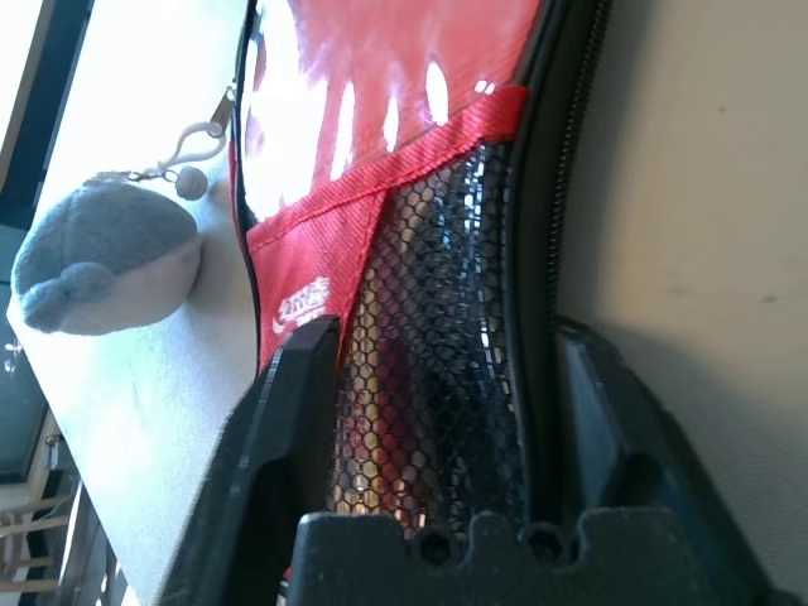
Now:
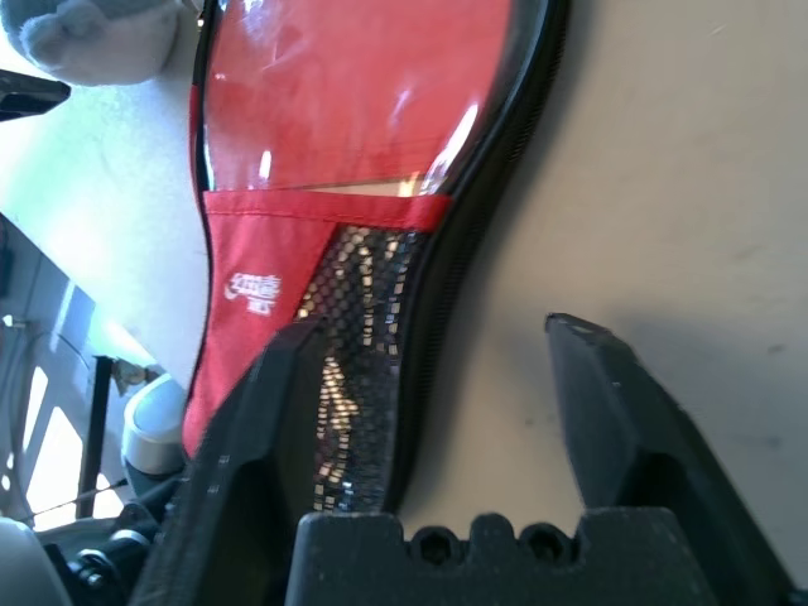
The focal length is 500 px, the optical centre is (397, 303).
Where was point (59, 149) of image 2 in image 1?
[105, 368]
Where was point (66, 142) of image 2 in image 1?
[110, 361]
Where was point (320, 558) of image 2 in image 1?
on the gripper
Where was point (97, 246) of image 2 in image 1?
[123, 489]
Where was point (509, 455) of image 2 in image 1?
out of view
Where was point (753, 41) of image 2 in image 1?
out of view
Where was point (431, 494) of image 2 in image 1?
out of view
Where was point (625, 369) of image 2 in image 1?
on the gripper
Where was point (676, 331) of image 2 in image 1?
out of view
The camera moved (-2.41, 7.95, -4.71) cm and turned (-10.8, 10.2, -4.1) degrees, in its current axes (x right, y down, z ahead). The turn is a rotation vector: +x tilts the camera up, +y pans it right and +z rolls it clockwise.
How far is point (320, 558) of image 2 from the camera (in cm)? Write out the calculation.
Same point in image 1: it moves with the camera, so can't triangulate
Estimated depth ≈ 5.8 cm
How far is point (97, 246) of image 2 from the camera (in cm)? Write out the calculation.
Same point in image 1: (123, 489)
Lens distortion: small
With the camera's turn undone = (123, 489) rotated by (10.8, -10.2, 4.1) degrees = (1, 379)
Parallax in y = 379 − 246 = 133 px
Pixels from centre = 379 − 303 = 76 px
Depth = (focal length × move down − pixels from centre × move ahead) / parallax = (500 × 7.95 − 76 × (-4.71)) / 133 = (3975 − (-357.96)) / 133 = 4332.96 / 133 = 32.6 cm
